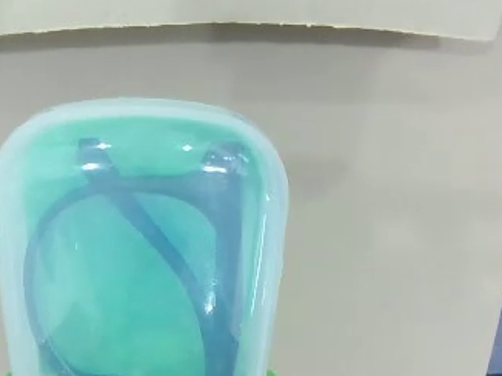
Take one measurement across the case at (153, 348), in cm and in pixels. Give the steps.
Actual size ≈ 5.6 cm
Edges: (7, 351), (269, 346)
Size in the image = √((269 − 7)² + (351 − 346)²) = 262 px
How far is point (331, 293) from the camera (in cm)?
30.5
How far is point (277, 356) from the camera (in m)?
0.32
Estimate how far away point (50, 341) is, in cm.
11.3
